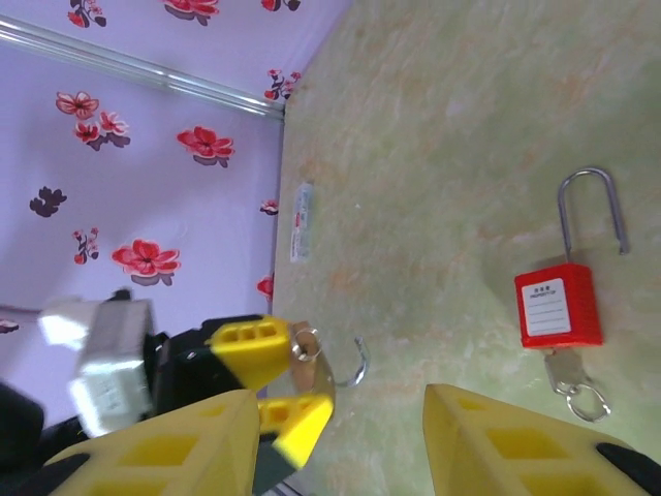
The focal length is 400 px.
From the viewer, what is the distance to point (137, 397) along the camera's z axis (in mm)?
180

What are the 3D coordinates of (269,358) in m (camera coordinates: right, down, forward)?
(-0.041, 0.070, 0.258)

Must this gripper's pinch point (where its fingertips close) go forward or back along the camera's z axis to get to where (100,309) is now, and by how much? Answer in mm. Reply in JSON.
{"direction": "forward", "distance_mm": 109}

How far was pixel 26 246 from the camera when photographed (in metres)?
0.674

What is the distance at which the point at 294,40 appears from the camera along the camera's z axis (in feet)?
2.428

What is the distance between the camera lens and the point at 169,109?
2.746ft

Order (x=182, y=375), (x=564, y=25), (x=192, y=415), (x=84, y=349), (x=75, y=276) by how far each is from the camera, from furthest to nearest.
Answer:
(x=75, y=276), (x=564, y=25), (x=182, y=375), (x=84, y=349), (x=192, y=415)

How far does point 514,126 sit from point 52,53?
84.7cm

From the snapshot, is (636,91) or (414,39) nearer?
(636,91)

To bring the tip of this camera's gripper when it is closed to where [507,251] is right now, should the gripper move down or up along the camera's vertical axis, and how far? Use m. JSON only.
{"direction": "up", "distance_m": 0.034}

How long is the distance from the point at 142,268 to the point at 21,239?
0.636 feet

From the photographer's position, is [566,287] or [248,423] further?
[566,287]

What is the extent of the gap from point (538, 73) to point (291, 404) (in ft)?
0.909

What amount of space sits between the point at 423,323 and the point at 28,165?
738 mm

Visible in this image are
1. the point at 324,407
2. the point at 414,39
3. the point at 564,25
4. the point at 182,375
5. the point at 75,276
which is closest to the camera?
the point at 324,407

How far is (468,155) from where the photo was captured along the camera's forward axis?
33.8 centimetres

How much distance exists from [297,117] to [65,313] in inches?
25.27

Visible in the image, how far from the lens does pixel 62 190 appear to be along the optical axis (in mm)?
717

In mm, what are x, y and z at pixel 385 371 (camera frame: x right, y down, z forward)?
(52, 121, 397)

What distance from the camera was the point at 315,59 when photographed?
2.374 feet

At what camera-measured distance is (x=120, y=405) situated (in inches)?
7.03

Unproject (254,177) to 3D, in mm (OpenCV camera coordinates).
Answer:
(-175, -158, 892)

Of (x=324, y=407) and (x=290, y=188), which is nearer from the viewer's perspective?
(x=324, y=407)

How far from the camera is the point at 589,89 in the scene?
24.9 centimetres

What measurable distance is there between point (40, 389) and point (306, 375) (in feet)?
2.063

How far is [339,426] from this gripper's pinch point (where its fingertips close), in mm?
407

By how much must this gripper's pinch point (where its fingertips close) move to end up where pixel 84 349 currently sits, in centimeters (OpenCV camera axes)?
(-11.1, 0.8, 8.2)
